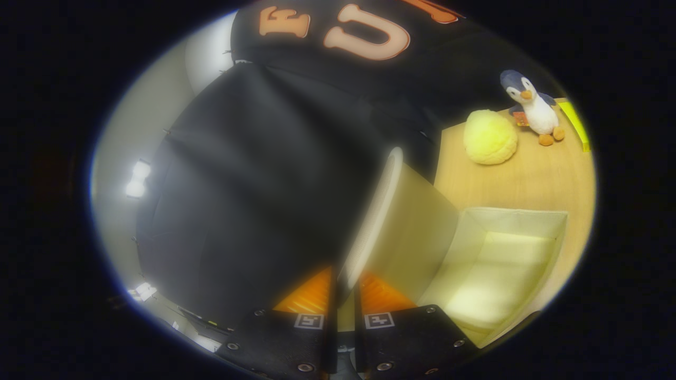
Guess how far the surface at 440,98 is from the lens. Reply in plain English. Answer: Depth: 57.0 cm.
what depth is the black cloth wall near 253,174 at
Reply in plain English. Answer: Roughly 71.5 cm from the viewpoint.
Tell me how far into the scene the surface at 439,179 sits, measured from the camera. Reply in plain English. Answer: I'd say 53.1 cm.
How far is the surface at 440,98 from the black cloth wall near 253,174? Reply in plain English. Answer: My estimate is 95.0 cm.
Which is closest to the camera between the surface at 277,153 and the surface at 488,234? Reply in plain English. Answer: That's the surface at 488,234.
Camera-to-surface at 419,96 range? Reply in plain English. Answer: About 63.3 cm.
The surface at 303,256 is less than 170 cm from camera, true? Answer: yes
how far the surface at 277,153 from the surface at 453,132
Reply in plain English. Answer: ~76.9 cm
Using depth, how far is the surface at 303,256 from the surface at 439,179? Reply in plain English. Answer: It's about 67.8 cm.
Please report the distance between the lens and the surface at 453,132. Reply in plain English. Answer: Its depth is about 53.1 cm.
